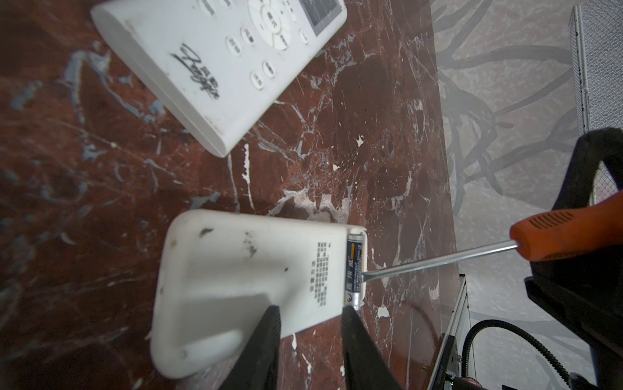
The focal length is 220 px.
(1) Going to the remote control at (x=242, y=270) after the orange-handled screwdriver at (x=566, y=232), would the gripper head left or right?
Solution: left
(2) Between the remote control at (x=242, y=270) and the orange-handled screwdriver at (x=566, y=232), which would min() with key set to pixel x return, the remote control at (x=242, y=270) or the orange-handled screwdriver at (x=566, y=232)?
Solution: the remote control
